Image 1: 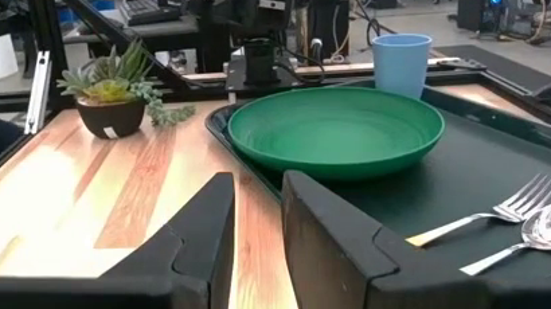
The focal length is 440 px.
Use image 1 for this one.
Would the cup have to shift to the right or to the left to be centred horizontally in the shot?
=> left
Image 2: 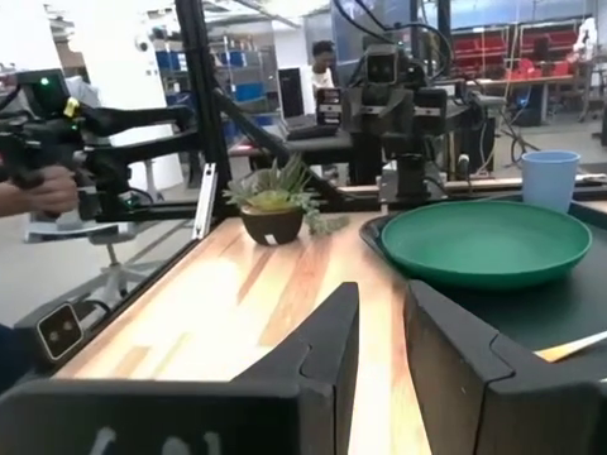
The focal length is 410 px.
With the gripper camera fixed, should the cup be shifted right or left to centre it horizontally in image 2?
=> left
